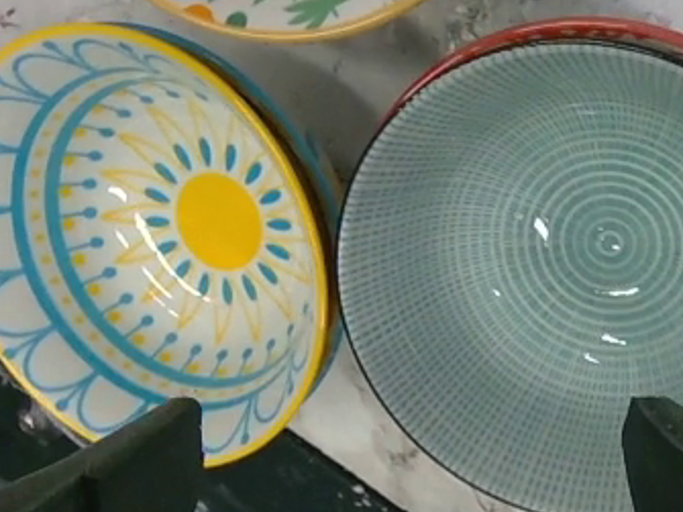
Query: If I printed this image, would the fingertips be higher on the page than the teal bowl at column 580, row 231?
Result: No
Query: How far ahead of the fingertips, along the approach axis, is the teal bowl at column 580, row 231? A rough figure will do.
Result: Roughly 7 cm
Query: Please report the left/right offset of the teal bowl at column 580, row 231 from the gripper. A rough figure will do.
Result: Right 4 cm
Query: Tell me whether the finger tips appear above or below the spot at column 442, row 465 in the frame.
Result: Above
